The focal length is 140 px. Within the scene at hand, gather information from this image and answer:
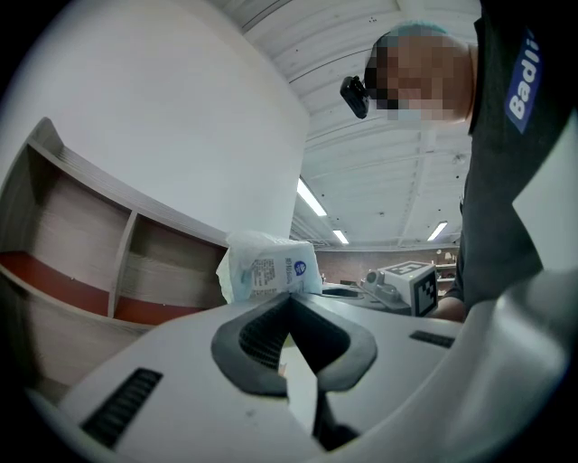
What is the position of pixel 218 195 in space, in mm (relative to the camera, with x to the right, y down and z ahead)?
(-263, -129, 459)

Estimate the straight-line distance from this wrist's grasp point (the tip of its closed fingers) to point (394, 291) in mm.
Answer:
140

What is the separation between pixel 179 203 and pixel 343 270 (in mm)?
5897

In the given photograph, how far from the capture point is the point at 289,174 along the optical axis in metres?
0.879

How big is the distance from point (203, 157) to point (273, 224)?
44.6 cm

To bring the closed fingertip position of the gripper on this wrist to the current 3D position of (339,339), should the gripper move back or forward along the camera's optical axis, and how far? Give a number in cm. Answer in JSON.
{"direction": "back", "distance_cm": 5.0}

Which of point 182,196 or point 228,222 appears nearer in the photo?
point 182,196

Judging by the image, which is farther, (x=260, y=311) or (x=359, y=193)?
(x=359, y=193)

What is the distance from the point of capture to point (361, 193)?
8.385 ft

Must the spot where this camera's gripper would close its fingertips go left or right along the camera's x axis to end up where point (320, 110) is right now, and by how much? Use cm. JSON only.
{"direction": "right", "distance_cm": 34.8}

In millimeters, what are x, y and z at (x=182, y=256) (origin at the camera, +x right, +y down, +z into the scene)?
(-323, 77, 346)

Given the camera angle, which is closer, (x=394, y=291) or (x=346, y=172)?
(x=394, y=291)

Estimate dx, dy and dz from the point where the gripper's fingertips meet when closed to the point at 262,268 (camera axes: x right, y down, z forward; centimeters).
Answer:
(-3.5, -1.7, 1.9)

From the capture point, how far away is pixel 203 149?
1.312 feet

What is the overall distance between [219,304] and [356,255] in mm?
5912

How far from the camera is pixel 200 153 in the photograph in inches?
15.49

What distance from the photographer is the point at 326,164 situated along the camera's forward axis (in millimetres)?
2071

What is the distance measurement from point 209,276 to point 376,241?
5848 millimetres

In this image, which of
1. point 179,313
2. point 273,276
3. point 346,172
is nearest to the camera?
point 273,276

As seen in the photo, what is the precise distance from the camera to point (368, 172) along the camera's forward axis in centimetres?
201.9

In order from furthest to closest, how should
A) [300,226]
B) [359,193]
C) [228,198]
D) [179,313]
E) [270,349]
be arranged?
1. [300,226]
2. [359,193]
3. [228,198]
4. [179,313]
5. [270,349]

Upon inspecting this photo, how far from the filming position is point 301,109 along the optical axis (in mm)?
1154

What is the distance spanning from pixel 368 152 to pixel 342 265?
4726 millimetres

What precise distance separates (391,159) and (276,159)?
1.957 meters

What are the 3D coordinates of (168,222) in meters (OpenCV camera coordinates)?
(-0.249, -0.016, 0.225)

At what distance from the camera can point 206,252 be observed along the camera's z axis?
41.1 cm

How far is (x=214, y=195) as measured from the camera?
446 millimetres
